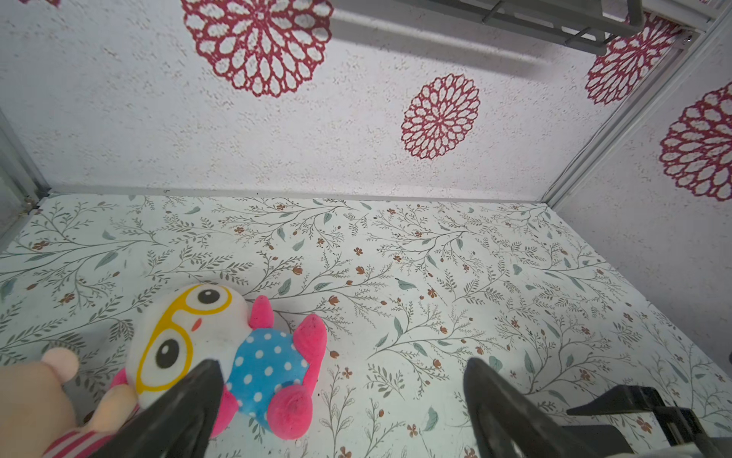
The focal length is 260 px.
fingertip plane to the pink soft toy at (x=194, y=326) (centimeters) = 12
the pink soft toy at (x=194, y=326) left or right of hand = left
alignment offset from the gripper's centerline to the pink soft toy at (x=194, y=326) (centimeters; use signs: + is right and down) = [-15, 10]
